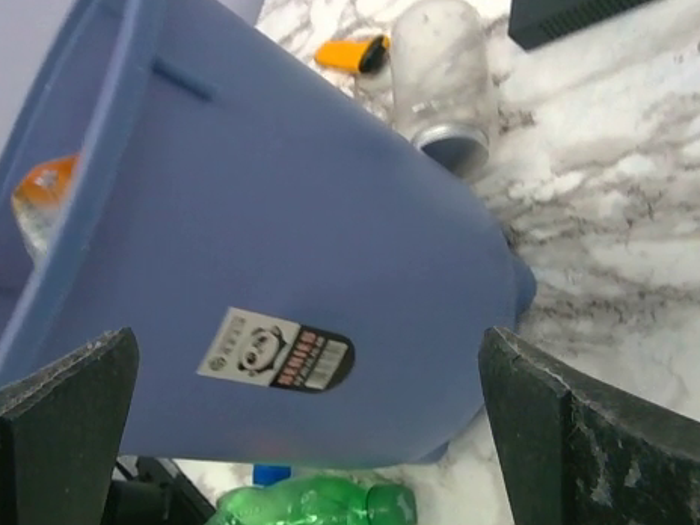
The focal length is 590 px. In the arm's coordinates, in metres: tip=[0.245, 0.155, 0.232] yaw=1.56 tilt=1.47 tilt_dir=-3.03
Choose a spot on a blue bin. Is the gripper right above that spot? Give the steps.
Blue bin: pixel (310, 281)
Going straight down, the gripper lands at: (679, 462)
Error right in the picture ~ -0.050 m
Error up in the picture ~ 0.053 m
Picture right, in the arm's axes = (cos(yaw), sin(yaw)) = (cos(1.56), sin(1.56)) = (0.011, 1.000)
Picture up, in the arm's axes = (-sin(yaw), cos(yaw)) = (-1.000, 0.011)
Move = error right * picture right + error up * picture up = -0.050 * (0.011, 1.000) + 0.053 * (-1.000, 0.011) = (-0.054, -0.049) m
New position = tip + move = (0.245, 0.155) + (-0.054, -0.049) = (0.191, 0.106) m
Distance to move = sqrt((-0.054)**2 + (-0.049)**2) = 0.073 m
Lined up (within 0.02 m)? 0.073 >= 0.02, so no
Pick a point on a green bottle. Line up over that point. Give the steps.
Green bottle: pixel (310, 522)
Going straight down, the gripper lands at: (679, 462)
Error right in the picture ~ -0.214 m
Error up in the picture ~ -0.007 m
Picture right, in the arm's axes = (cos(yaw), sin(yaw)) = (cos(1.56), sin(1.56)) = (0.011, 1.000)
Picture up, in the arm's axes = (-sin(yaw), cos(yaw)) = (-1.000, 0.011)
Move = error right * picture right + error up * picture up = -0.214 * (0.011, 1.000) + (-0.007) * (-1.000, 0.011) = (0.005, -0.214) m
New position = tip + move = (0.245, 0.155) + (0.005, -0.214) = (0.250, -0.059) m
Distance to move = sqrt(0.005**2 + (-0.214)**2) = 0.214 m
Already lined up (within 0.02 m)? 0.214 >= 0.02, so no
